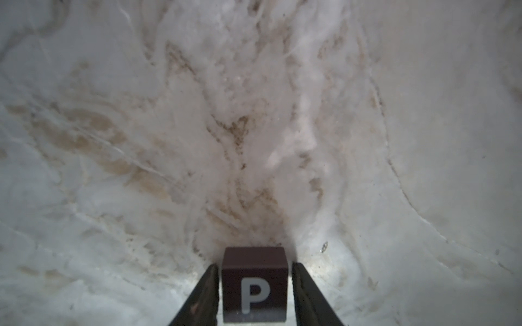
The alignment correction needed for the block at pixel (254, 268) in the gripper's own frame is 0.1cm to the left and 1.7cm up.
